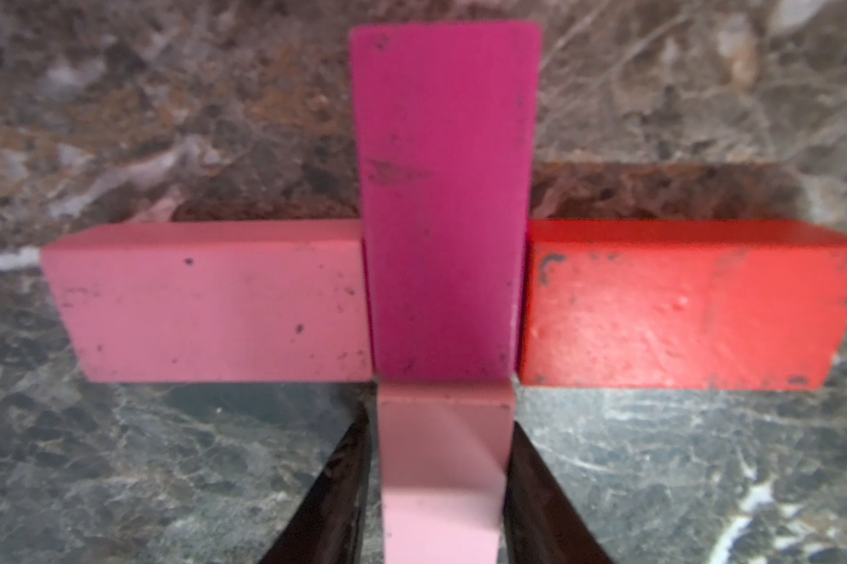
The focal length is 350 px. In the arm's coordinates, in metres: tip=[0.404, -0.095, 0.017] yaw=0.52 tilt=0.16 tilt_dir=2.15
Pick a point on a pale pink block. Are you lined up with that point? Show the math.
Pale pink block: pixel (443, 480)
Spot straight below the gripper: (432, 439)
Error right in the picture ≈ 0.003 m
Error up in the picture ≈ 0.005 m (measured parallel to the ground, though from here the point appears below the landing spot)
Picture right, in the arm's axes = (cos(yaw), sin(yaw)) = (cos(0.52), sin(0.52)) = (0.868, 0.497)
Picture up, in the arm's axes = (-sin(yaw), cos(yaw)) = (-0.497, 0.868)
Move = error right × picture right + error up × picture up = 0.003 × (0.868, 0.497) + 0.005 × (-0.497, 0.868) = (0.000, 0.006) m
Goal = tip + move = (0.404, -0.095) + (0.000, 0.006) = (0.404, -0.089) m
Distance to move = √(0.000² + 0.006²) = 0.006 m
Lined up (within 0.02 m)? 0.006 < 0.02, so yes
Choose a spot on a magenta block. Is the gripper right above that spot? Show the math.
Magenta block: pixel (443, 198)
Spot straight below the gripper: (432, 439)
Error right in the picture ≈ 0.003 m
Error up in the picture ≈ 0.065 m
Picture right, in the arm's axes = (cos(yaw), sin(yaw)) = (cos(0.52), sin(0.52)) = (0.868, 0.497)
Picture up, in the arm's axes = (-sin(yaw), cos(yaw)) = (-0.497, 0.868)
Move = error right × picture right + error up × picture up = 0.003 × (0.868, 0.497) + 0.065 × (-0.497, 0.868) = (-0.030, 0.058) m
Goal = tip + move = (0.404, -0.095) + (-0.030, 0.058) = (0.374, -0.037) m
Distance to move = √((-0.030)² + 0.058²) = 0.065 m
Lined up (within 0.02 m)? 0.065 ≥ 0.02, so no
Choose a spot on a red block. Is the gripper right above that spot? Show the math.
Red block: pixel (688, 311)
Spot straight below the gripper: (432, 439)
Error right in the picture ≈ 0.049 m
Error up in the picture ≈ 0.045 m
Picture right, in the arm's axes = (cos(yaw), sin(yaw)) = (cos(0.52), sin(0.52)) = (0.868, 0.497)
Picture up, in the arm's axes = (-sin(yaw), cos(yaw)) = (-0.497, 0.868)
Move = error right × picture right + error up × picture up = 0.049 × (0.868, 0.497) + 0.045 × (-0.497, 0.868) = (0.020, 0.063) m
Goal = tip + move = (0.404, -0.095) + (0.020, 0.063) = (0.424, -0.032) m
Distance to move = √(0.020² + 0.063²) = 0.066 m
Lined up (within 0.02 m)? 0.066 ≥ 0.02, so no
